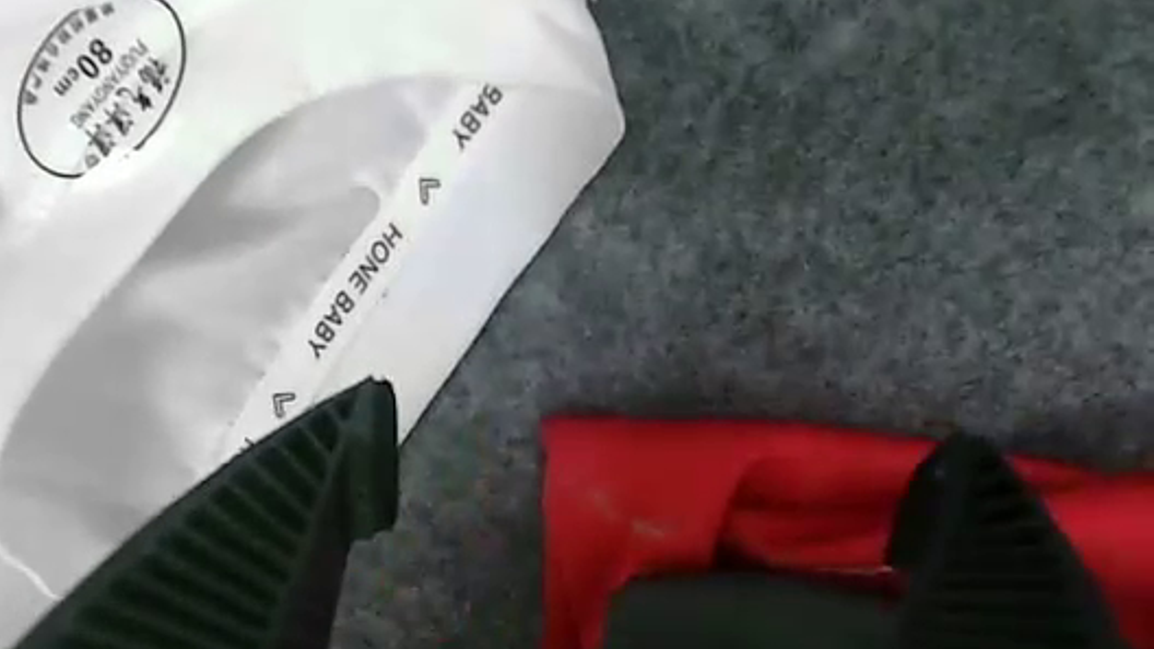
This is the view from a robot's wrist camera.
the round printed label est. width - 3.2 cm
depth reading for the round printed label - 16.4 cm
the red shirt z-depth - 17.5 cm
